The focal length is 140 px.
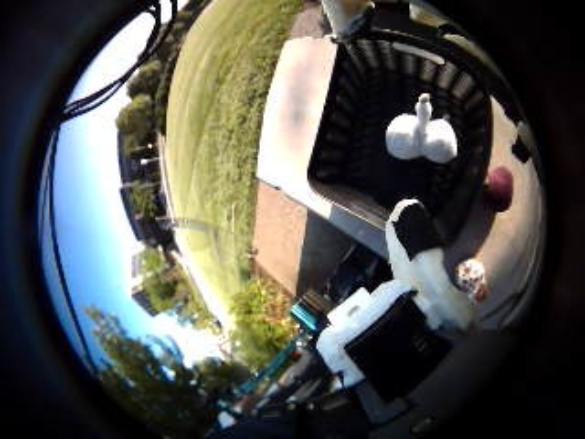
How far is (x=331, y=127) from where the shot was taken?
238 mm

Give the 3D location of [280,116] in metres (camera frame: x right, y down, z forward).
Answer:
(-0.036, -0.345, 0.412)

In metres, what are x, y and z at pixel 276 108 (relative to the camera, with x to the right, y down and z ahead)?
(-0.049, -0.378, 0.409)

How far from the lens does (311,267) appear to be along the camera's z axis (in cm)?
133.2

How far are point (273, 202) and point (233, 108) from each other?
4.155 ft

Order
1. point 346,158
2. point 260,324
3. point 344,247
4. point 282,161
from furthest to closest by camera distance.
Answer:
point 260,324, point 344,247, point 282,161, point 346,158

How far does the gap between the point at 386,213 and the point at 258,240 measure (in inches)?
67.76

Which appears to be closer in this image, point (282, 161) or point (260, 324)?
point (282, 161)

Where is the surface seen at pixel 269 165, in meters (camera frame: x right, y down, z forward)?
(-0.084, -0.199, 0.523)

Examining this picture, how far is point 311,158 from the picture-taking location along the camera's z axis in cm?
24.6

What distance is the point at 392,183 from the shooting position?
0.277m

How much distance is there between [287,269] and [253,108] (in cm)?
180.8

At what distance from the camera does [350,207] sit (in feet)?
0.789

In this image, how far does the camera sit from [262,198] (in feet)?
4.885

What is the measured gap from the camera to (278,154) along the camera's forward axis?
18.71 inches

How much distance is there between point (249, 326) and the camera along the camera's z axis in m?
1.468

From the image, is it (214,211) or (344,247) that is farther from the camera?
(214,211)

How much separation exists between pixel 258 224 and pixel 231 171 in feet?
2.639

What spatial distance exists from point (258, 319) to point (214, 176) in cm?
230.4

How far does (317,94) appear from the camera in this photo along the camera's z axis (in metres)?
0.309

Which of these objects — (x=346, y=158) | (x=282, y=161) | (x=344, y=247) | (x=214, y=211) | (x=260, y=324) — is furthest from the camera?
(x=214, y=211)

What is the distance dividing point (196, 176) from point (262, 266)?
8.824 feet

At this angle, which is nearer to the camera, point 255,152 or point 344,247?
point 344,247
